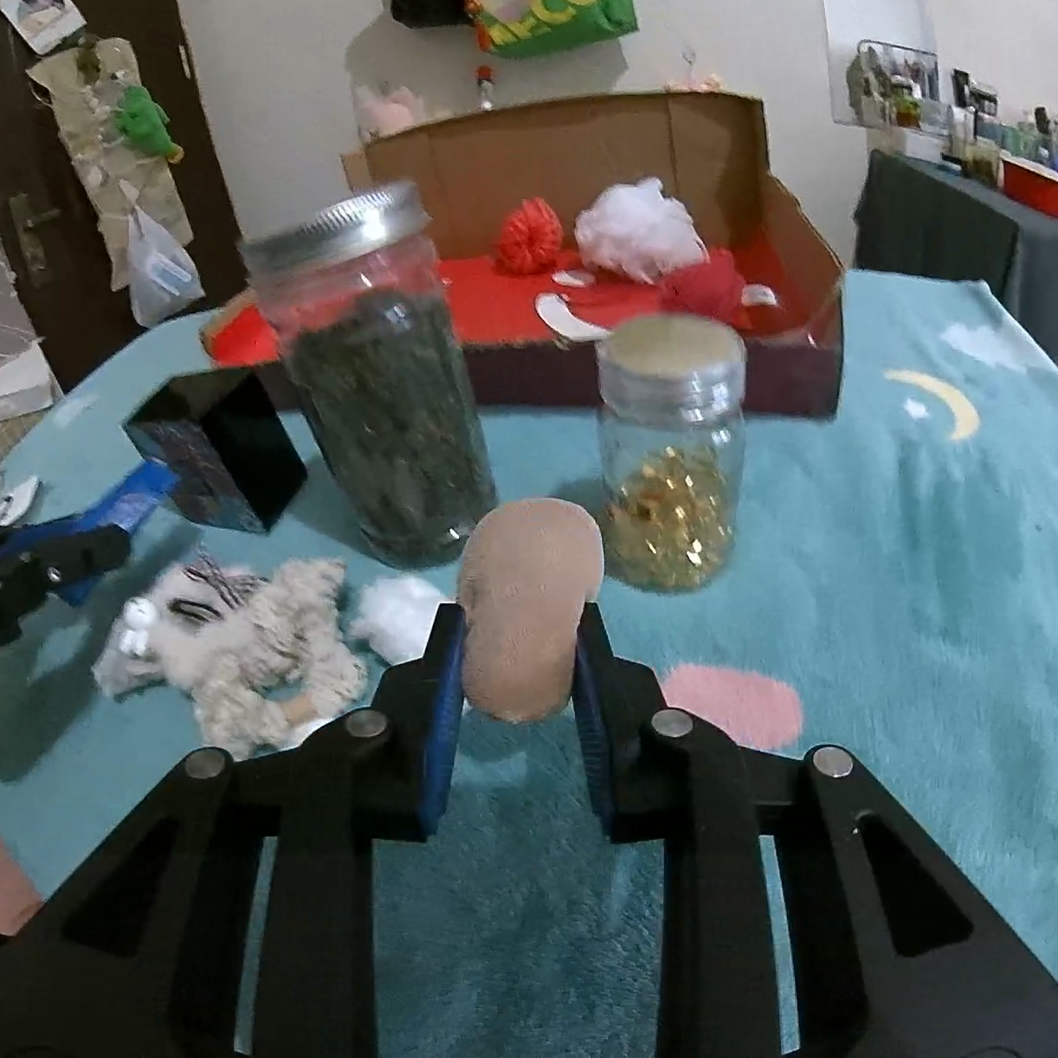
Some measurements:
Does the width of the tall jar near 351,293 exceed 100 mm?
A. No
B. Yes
A
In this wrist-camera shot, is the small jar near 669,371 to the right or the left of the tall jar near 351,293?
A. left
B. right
B
